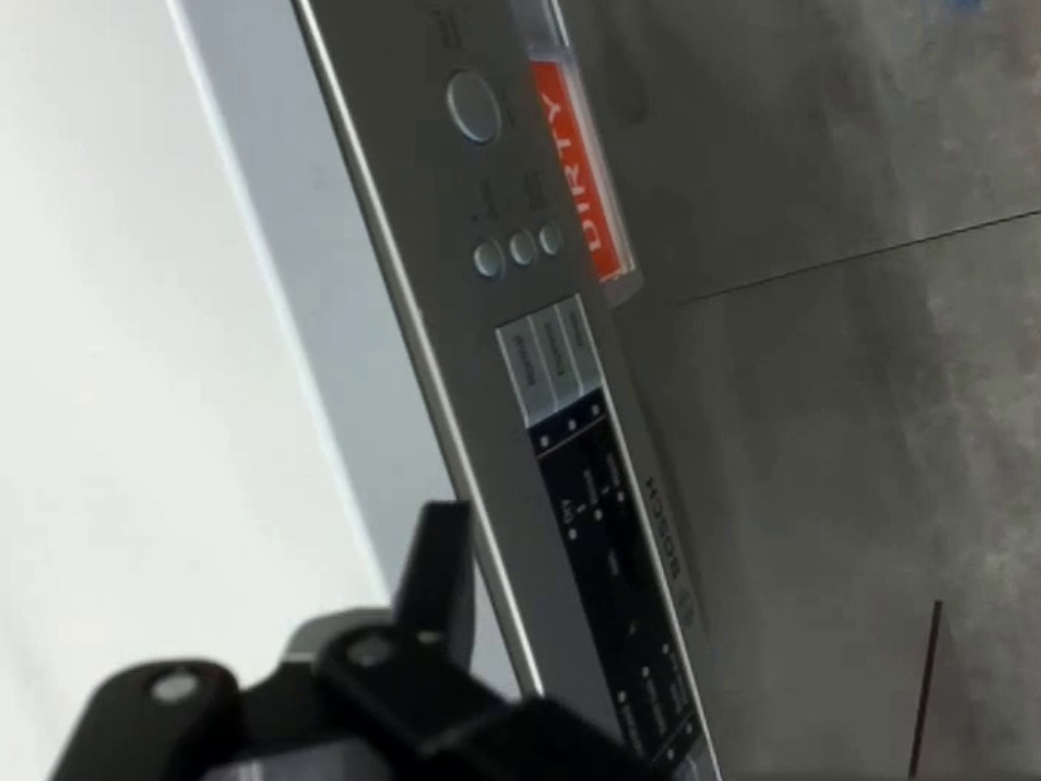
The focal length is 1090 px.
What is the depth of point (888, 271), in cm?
100.4
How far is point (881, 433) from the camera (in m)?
1.04
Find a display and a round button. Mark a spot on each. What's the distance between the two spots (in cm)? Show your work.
Display: at (619, 557), depth ≈ 33.2 cm
Round button: at (472, 106), depth ≈ 30.3 cm
Gap in the image plane ≈ 13.6 cm
Depth gap = 33.2 - 30.3 = 2.9 cm
Total distance = √(gap in the image plane² + depth gap²) = √(13.6² + 2.9²) = 13.9 cm
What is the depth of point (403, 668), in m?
0.11
